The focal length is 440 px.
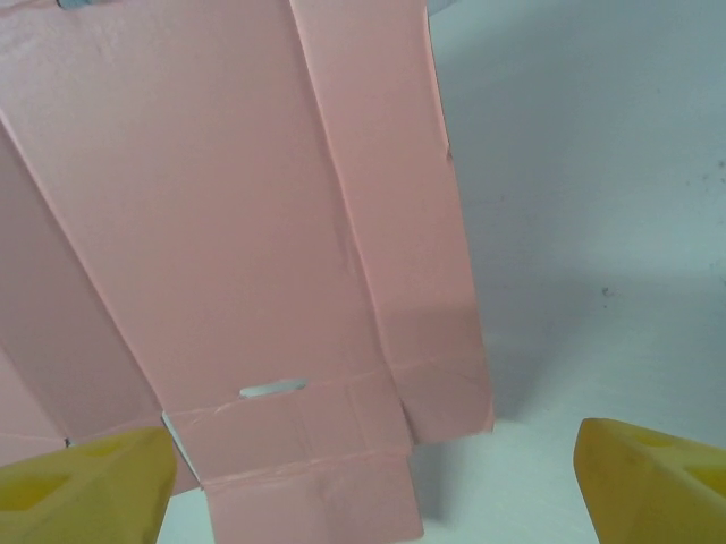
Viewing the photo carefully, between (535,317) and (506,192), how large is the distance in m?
0.090

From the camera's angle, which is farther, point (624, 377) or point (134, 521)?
point (624, 377)

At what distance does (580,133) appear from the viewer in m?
0.255

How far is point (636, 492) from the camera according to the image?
0.074m

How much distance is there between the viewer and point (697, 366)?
163mm

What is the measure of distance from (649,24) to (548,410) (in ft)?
0.772

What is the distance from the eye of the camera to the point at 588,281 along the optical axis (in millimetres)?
208

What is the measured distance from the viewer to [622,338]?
7.30 inches

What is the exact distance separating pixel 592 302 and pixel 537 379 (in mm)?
44

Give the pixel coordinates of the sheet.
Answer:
[251, 227]

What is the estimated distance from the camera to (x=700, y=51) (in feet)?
0.746

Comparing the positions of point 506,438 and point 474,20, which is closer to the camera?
point 506,438

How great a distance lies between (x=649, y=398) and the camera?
168 millimetres

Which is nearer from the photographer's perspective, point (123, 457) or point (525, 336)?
point (123, 457)

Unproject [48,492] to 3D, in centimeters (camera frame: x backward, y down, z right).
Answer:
(-7.2, 3.6, -5.2)

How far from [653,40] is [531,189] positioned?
109 millimetres

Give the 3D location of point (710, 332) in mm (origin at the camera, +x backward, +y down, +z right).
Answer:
(-165, 23, 130)

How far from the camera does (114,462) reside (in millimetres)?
76
